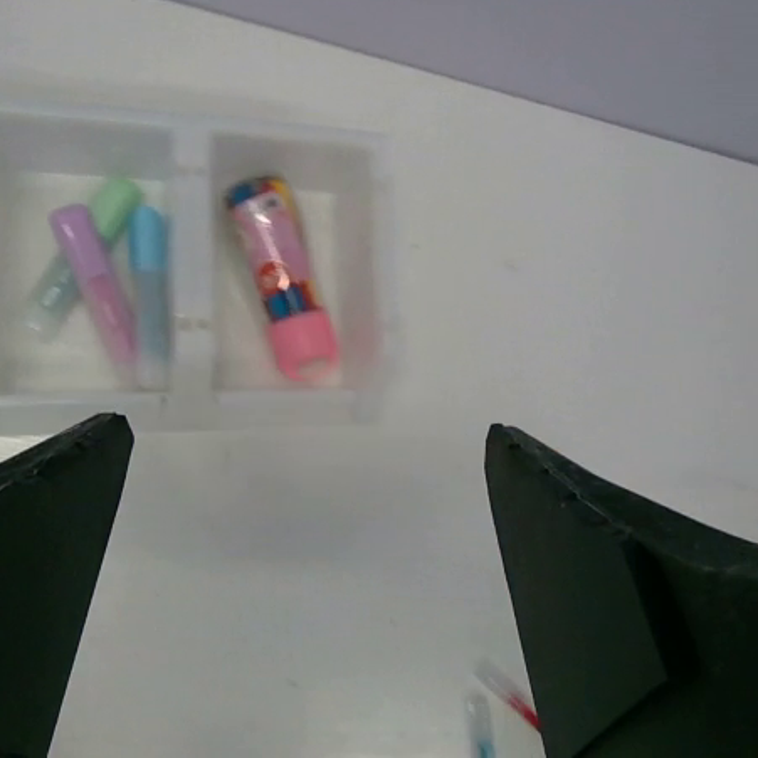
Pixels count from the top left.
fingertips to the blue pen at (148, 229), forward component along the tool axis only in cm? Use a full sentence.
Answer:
To be level with the blue pen at (148, 229), the gripper must still advance 24.6 centimeters.
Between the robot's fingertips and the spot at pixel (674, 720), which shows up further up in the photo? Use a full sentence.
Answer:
The robot's fingertips are further up in the photo.
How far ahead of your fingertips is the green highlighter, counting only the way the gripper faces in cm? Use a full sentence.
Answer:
In the pointing direction, the distance still to close between the jaws and the green highlighter is 20.9 centimeters.
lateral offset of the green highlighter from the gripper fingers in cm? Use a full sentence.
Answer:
For the fingers to line up with the green highlighter, the hand should shift 16.7 centimeters to the left.
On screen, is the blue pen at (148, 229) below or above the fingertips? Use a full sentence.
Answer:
The blue pen at (148, 229) appears above the fingertips in the image.
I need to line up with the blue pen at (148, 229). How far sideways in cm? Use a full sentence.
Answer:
The side-to-side move that centers the gripper on the blue pen at (148, 229) is 11.0 centimeters to the left.
